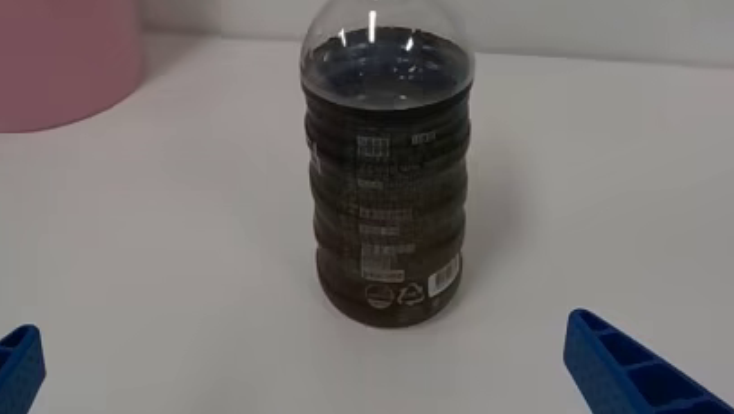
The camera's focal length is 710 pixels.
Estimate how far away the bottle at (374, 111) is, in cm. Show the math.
Actual span ≈ 6.3 cm
Opposite edges: (306, 111), (468, 111)
Apparent span = 468 - 306 = 162 px
Distance = focal length × actual span / apparent span = 710 × 6.3 / 162 = 27.6 cm
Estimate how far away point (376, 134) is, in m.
0.264
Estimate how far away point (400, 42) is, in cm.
25.8
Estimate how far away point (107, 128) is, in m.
0.486
